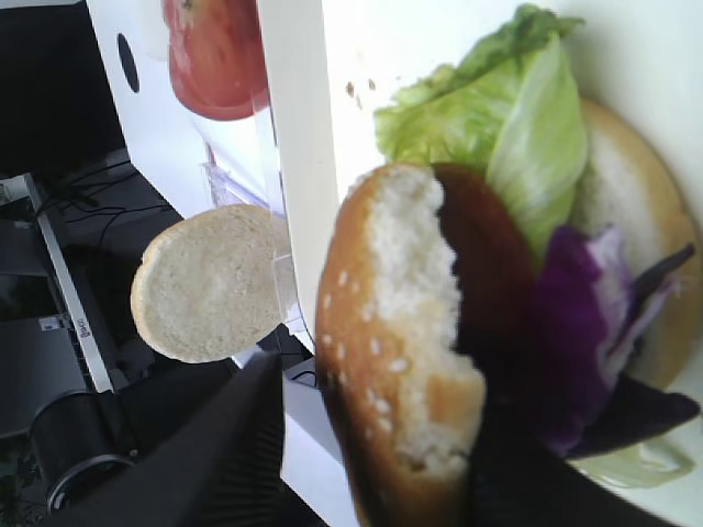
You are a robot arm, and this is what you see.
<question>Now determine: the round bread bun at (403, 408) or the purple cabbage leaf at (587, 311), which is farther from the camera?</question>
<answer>purple cabbage leaf</answer>
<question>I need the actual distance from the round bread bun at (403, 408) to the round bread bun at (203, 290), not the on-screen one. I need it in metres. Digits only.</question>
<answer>0.223</answer>
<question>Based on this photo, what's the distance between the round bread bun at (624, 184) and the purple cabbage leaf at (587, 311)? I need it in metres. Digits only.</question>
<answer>0.029</answer>
